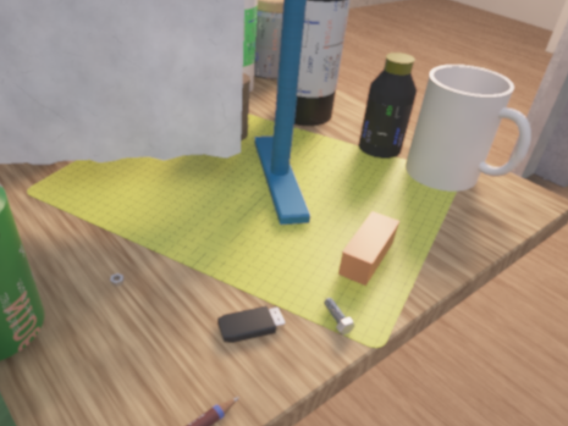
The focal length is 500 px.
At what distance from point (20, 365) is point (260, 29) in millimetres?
561

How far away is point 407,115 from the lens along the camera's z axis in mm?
576

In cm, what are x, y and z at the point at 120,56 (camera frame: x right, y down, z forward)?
(-13.9, -13.2, 42.0)

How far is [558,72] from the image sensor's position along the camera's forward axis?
172.4 cm

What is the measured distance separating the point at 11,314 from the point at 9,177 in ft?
0.817

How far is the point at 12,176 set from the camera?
51.4 cm

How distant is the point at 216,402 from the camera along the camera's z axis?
1.061 ft

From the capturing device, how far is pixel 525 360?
126.7 cm

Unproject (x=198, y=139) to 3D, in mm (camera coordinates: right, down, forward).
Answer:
(-83, -70, 479)

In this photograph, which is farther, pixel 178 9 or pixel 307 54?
pixel 307 54

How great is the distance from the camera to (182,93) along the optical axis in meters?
0.449

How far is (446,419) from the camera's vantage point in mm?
1111

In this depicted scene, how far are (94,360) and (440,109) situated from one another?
39.6cm

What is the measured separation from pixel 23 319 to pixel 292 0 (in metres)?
0.328

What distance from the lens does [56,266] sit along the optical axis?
41.2cm
